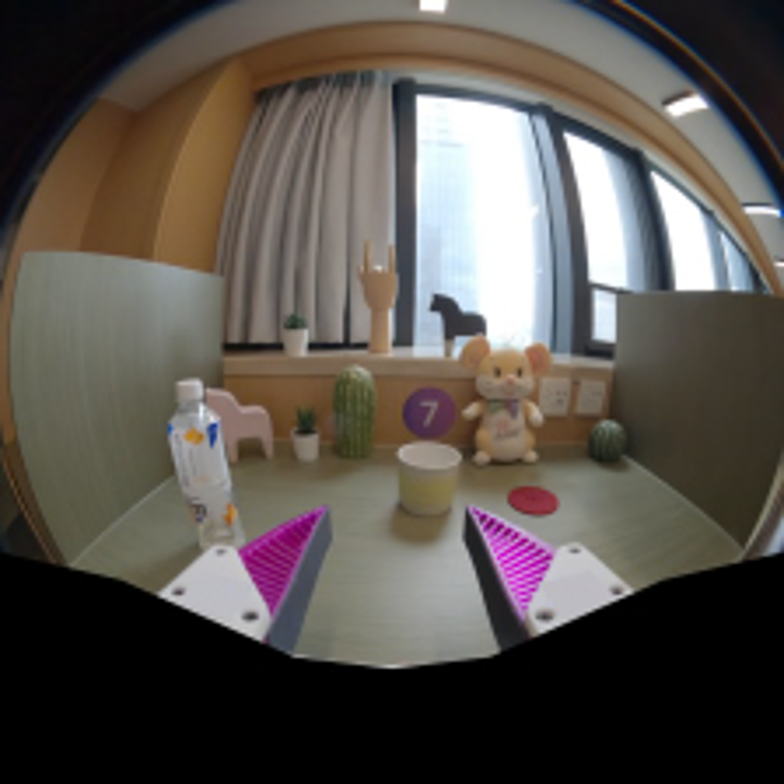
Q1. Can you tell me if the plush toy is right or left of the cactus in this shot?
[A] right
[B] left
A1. A

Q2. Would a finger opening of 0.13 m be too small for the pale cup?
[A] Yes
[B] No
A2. B

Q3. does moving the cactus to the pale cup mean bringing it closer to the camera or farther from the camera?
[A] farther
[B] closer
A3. B

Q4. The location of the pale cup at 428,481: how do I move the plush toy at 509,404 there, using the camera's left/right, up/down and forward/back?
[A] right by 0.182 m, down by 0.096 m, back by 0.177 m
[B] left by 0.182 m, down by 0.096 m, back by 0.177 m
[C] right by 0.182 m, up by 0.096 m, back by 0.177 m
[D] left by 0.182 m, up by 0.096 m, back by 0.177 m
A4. B

